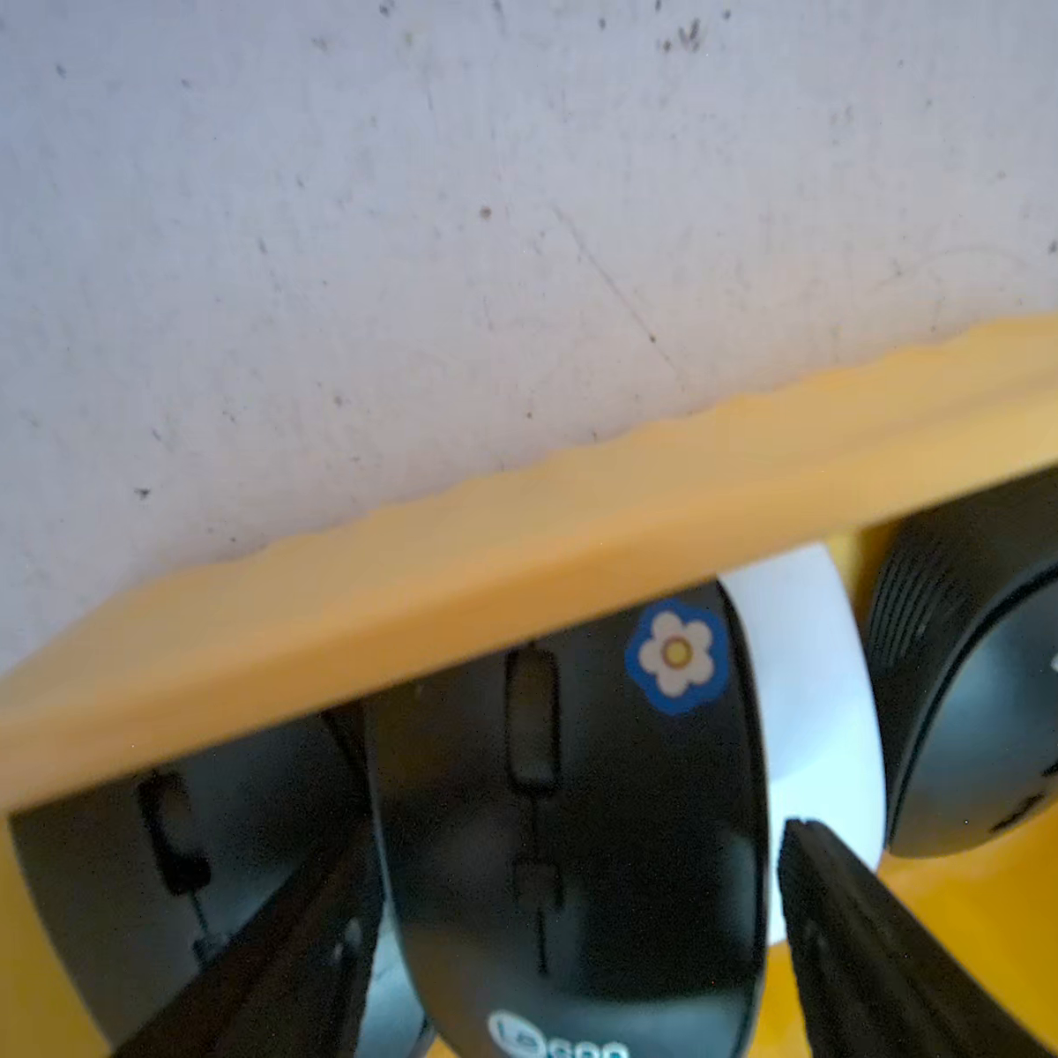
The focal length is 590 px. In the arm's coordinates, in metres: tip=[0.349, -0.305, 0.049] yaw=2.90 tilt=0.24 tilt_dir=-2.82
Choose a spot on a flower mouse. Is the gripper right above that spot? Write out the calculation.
Flower mouse: pixel (567, 897)
Where the gripper would land: (578, 855)
Offset right in the image: about -0.004 m
Offset up in the image: about 0.007 m (measured parallel to the ground, though from here the point appears below the landing spot)
Image right, in the arm's axes = (cos(yaw), sin(yaw)) = (cos(2.90), sin(2.90)) = (-0.971, 0.239)
Image up, in the arm's axes = (-sin(yaw), cos(yaw)) = (-0.239, -0.971)
Move = offset right * image right + offset up * image up = -0.004 * (-0.971, 0.239) + 0.007 * (-0.239, -0.971) = (0.002, -0.008) m
Goal = tip + move = (0.349, -0.305) + (0.002, -0.008) = (0.351, -0.313) m
Length of the move = sqrt(0.002^2 + (-0.008)^2) = 0.008 m
Lined up (within 0.02 m)? 0.008 < 0.02, so yes
